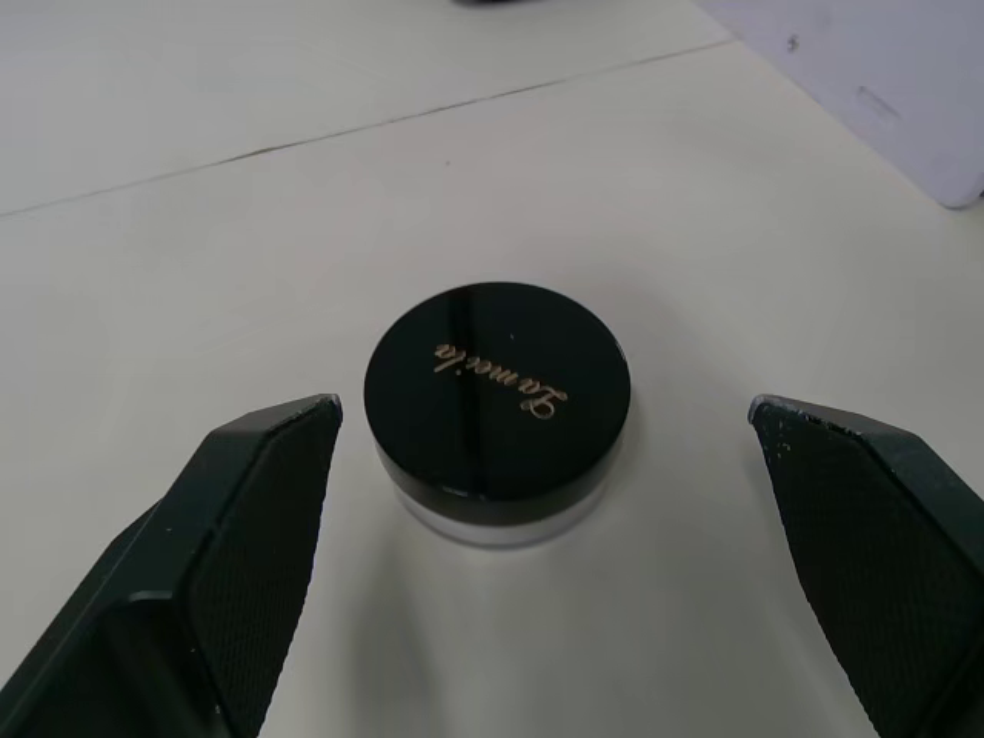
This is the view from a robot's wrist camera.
### To grasp the round black compact, what opening width is needed in m?
Width-wise, the round black compact comes in at 0.049 metres.

### What is the depth value of the round black compact in m?
From the viewpoint of this photo, the round black compact is 0.115 metres away.

